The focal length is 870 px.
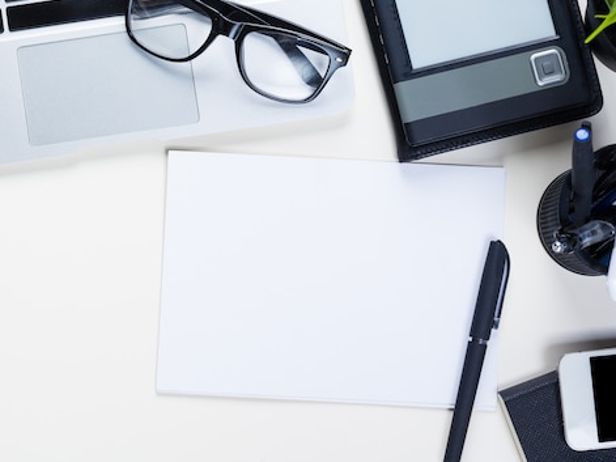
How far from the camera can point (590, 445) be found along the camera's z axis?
0.73 meters

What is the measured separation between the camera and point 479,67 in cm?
71

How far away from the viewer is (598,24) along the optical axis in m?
0.68

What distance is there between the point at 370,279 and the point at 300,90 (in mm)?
170

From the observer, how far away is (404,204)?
29.3 inches

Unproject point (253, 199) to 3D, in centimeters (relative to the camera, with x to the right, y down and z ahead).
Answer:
(-5, -3, 74)

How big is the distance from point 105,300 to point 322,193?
0.67 ft

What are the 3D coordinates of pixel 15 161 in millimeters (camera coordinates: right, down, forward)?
(-239, -57, 712)

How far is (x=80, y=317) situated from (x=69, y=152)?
5.4 inches

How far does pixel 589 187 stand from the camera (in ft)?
2.03

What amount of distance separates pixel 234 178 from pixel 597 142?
32 centimetres

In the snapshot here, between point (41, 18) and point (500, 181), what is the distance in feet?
1.33

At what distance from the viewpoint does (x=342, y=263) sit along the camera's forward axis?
0.74 m

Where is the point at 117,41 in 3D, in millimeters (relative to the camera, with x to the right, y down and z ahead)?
(-156, -155, 709)

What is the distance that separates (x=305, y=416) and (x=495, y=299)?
188mm

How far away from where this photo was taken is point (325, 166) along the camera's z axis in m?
0.74

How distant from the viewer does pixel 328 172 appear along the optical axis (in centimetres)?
74

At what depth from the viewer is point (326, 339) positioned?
0.74 meters
